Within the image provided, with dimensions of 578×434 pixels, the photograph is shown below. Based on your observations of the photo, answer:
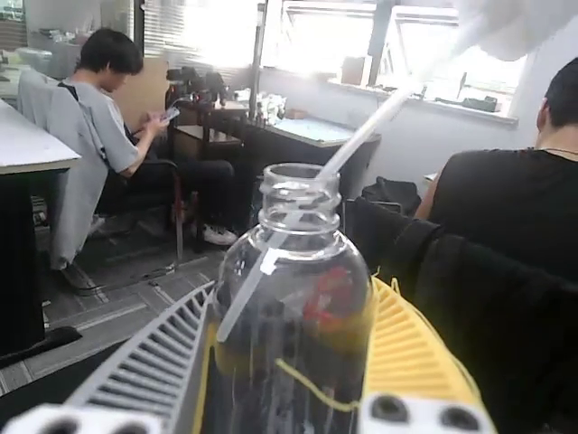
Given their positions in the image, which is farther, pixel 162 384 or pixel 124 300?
pixel 124 300

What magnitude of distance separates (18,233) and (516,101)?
2.524 m

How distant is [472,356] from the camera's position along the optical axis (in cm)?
67.8

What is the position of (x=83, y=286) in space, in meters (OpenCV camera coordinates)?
(-1.014, 0.383, 2.138)

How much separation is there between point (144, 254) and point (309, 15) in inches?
90.90

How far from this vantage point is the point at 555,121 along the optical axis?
0.854 metres

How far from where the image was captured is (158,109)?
2749 mm

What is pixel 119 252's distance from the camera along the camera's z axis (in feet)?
8.270

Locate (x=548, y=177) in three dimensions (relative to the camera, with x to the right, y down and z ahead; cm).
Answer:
(51.7, -6.6, 78.8)

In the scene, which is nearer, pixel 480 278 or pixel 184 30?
pixel 480 278

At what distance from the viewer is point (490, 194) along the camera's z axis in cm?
83.4

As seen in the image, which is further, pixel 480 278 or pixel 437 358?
pixel 480 278

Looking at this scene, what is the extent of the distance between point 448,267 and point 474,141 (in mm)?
2101

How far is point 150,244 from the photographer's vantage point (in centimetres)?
266.7

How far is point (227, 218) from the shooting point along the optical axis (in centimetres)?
298.0

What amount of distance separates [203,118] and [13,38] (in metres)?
1.323

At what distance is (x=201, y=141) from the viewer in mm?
2780
